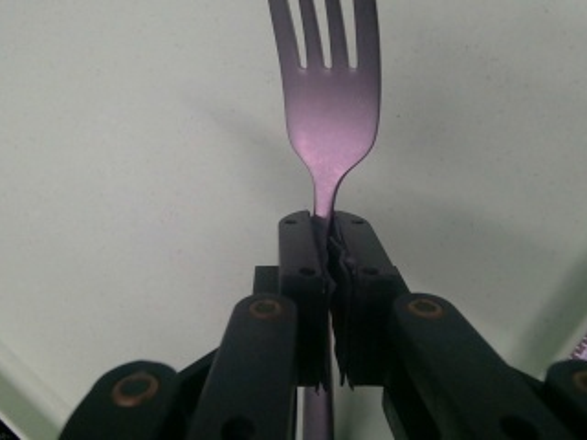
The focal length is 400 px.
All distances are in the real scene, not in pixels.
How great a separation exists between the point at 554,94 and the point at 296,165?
88 mm

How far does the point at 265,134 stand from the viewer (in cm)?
15.4

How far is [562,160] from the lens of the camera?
128 mm

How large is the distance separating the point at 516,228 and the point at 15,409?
0.718 feet

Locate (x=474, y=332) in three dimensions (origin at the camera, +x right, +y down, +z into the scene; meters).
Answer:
(0.029, 0.018, 0.063)

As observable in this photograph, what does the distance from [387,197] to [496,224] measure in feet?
0.12

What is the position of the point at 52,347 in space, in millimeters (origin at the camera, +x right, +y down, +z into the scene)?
(-111, 59, 180)

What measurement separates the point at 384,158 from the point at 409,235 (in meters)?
0.03

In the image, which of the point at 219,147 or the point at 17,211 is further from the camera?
the point at 17,211

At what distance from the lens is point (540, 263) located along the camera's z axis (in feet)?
0.43

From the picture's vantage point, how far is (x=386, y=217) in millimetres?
143

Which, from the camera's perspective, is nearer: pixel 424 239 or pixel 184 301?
pixel 424 239

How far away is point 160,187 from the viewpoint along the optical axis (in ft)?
0.54

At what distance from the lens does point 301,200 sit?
150mm

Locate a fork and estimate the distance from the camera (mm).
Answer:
(329, 110), 95 mm

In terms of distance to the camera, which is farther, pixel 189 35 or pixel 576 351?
pixel 189 35

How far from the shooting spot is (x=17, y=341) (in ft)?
0.61

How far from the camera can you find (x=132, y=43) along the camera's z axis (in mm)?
169
